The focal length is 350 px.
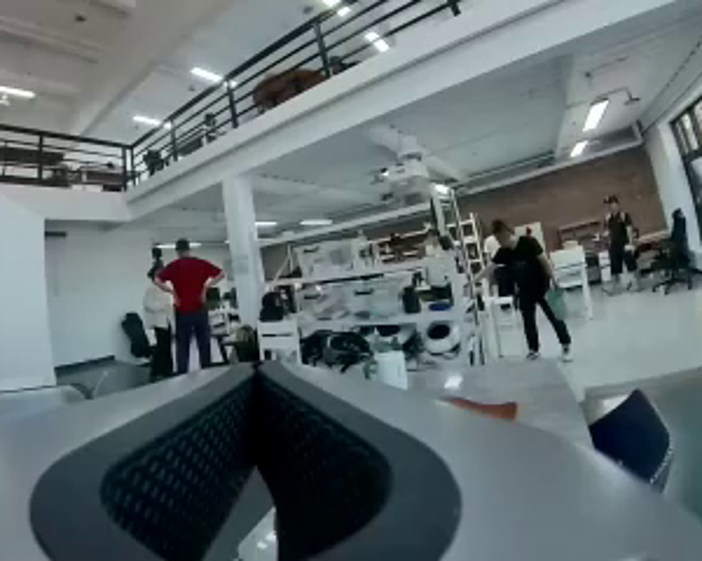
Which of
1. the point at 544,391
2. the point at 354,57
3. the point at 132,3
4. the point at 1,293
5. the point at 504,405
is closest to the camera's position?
the point at 504,405

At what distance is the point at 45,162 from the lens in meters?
3.748

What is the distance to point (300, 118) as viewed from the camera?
2.980m

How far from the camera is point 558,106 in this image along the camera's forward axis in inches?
153.54

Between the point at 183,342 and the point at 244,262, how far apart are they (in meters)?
1.426

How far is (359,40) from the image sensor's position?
9.775 feet

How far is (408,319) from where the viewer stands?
297.1 cm

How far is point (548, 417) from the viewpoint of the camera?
0.994 metres

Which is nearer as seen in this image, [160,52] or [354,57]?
[354,57]

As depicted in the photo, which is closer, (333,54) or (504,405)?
(504,405)

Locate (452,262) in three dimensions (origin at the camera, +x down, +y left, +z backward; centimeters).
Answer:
(-11.3, -74.3, -265.5)

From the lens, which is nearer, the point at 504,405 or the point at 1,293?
the point at 504,405

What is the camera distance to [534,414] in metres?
1.032

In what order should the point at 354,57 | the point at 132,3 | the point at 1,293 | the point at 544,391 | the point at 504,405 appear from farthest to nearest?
the point at 132,3 > the point at 354,57 > the point at 1,293 > the point at 544,391 > the point at 504,405

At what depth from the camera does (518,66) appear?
7.348 ft

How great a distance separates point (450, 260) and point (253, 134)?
7.107 feet

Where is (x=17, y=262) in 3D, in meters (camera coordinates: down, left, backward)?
(0.007, 2.886, -2.286)

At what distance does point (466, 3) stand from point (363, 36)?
1043mm

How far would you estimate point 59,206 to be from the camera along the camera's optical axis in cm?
377.6

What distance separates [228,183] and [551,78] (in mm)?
3558

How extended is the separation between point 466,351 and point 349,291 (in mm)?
1042

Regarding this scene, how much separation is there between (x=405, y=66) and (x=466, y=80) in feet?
1.562

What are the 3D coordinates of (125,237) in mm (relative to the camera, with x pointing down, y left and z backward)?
(-658, 4138, -5674)
